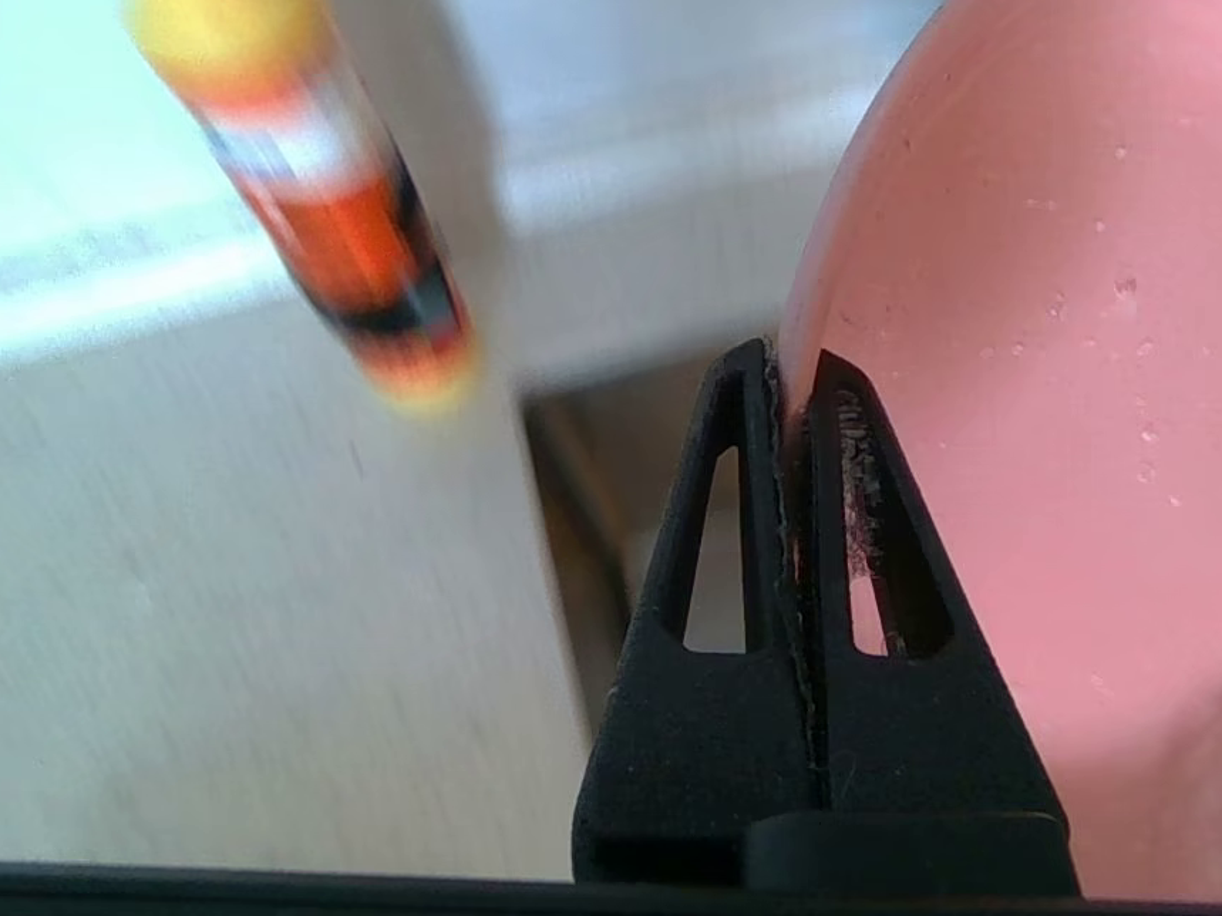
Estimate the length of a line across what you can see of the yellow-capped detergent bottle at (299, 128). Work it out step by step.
Physical span ≈ 5.5 cm
Endpoints: (227, 177), (362, 87)
Apparent span = sqrt((362 - 227)^2 + (177 - 87)^2) = 162 px
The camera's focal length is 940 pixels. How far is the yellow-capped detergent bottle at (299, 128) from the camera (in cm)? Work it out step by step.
Distance from the camera = focal length * physical span / apparent span = 940 * 5.5 / 162 = 31.9 cm
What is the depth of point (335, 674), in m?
0.38
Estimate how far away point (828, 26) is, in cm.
48.2
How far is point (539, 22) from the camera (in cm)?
43.7
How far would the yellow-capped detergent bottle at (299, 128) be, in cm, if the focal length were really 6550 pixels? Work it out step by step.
Distance from the camera = focal length * physical span / apparent span = 6550 * 5.5 / 162 = 222.4 cm
